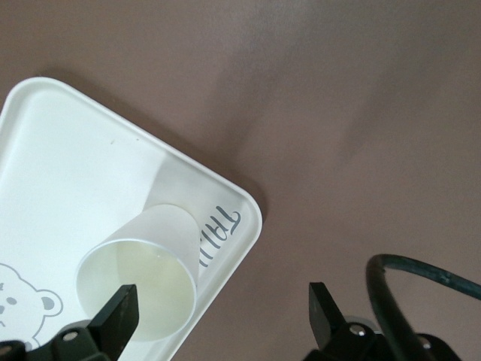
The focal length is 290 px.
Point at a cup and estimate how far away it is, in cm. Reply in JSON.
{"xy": [164, 248], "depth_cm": 17.1}
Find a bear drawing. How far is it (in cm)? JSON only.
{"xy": [25, 304], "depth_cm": 28.4}
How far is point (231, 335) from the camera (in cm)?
29.1
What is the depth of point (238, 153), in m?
0.238
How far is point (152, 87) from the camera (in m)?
0.224
